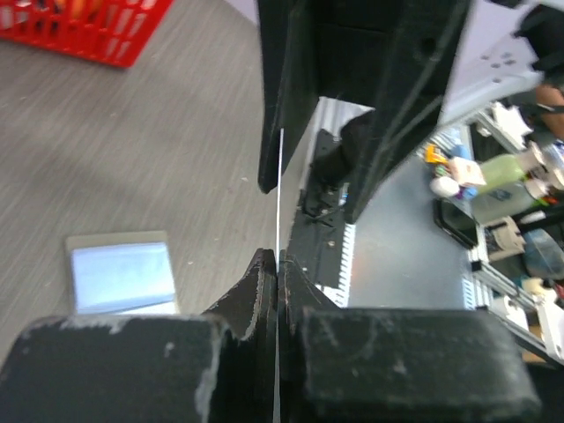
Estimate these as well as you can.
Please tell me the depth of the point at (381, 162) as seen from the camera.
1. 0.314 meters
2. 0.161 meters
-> 2
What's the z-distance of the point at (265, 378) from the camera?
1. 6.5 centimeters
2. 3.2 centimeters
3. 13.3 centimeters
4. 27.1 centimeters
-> 1
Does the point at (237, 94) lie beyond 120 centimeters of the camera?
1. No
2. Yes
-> 1
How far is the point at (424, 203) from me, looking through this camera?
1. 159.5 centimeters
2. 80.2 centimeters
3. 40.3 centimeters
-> 2
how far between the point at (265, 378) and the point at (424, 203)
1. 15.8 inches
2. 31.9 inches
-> 2
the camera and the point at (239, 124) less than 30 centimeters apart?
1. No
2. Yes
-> 1
